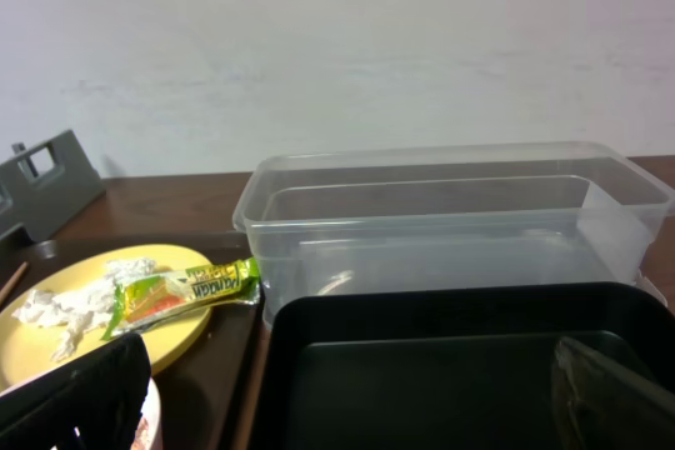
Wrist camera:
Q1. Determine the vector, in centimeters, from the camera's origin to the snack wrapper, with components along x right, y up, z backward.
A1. -14.6, -5.9, -33.6

